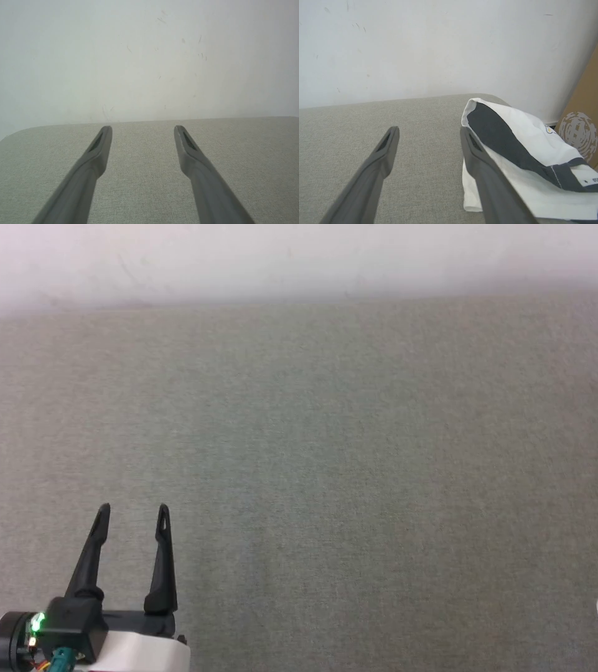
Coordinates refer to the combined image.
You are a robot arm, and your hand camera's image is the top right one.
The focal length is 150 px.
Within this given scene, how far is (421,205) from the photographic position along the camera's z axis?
199 millimetres

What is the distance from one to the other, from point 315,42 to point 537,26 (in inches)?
30.57

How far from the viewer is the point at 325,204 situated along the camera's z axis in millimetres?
182

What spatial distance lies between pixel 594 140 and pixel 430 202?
2.608ft

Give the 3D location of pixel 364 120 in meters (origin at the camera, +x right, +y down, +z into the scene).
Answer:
(-0.200, 0.019, 0.345)

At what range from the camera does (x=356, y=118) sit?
34.5 centimetres

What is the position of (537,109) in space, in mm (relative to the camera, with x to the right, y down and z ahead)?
(445, -13, 824)

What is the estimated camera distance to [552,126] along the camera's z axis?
2.970 feet

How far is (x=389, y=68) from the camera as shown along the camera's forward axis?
0.54 metres

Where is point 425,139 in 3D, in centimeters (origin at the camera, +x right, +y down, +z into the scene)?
(-4.6, 5.4, 30.1)

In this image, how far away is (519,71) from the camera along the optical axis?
2.219ft

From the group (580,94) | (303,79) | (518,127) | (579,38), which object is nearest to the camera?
(518,127)

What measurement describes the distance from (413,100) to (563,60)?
0.67 metres

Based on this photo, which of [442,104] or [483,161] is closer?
[483,161]

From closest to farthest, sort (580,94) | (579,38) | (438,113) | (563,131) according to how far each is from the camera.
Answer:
(438,113), (579,38), (580,94), (563,131)

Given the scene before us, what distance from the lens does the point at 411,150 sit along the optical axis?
0.895 ft

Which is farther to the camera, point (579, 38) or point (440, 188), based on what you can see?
point (579, 38)

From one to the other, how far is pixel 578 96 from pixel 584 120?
0.359ft

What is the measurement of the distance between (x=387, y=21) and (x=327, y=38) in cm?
20.6

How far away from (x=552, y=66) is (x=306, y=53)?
0.96 m

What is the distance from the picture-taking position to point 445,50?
1.830 ft

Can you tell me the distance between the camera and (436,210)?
198mm

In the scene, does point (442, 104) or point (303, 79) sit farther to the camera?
point (303, 79)
